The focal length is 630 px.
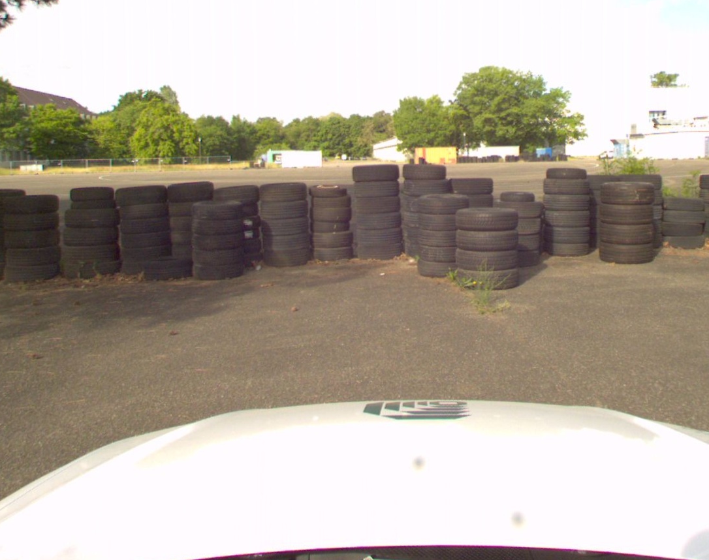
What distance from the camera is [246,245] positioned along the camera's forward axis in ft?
28.6

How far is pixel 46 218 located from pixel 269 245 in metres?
2.87

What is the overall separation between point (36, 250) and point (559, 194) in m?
6.97

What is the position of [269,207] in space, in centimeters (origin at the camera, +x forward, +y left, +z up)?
(866, 112, 100)

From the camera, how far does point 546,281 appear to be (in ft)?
23.1

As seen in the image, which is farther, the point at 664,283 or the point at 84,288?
the point at 84,288

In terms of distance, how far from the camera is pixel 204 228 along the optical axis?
313 inches

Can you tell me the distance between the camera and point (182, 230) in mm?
8848

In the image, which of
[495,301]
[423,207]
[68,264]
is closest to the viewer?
[495,301]

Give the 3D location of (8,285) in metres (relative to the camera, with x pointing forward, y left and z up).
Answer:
(8.56, 4.33, 0.00)

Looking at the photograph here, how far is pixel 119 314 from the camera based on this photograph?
21.3 ft

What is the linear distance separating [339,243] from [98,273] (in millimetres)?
3149

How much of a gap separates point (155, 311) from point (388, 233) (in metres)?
3.47

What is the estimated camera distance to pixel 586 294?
6.32 m

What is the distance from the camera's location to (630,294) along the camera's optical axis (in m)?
6.32

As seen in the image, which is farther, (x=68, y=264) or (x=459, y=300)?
(x=68, y=264)

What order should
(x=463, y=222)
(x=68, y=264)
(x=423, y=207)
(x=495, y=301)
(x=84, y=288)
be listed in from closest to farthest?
(x=495, y=301) → (x=463, y=222) → (x=423, y=207) → (x=84, y=288) → (x=68, y=264)

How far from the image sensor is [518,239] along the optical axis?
26.0ft

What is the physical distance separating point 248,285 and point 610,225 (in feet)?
15.2

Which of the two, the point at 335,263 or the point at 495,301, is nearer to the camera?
the point at 495,301

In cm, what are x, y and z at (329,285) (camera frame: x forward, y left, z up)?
(730, 25, -3)

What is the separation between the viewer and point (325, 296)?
6790 millimetres

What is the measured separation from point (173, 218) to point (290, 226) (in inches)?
62.9
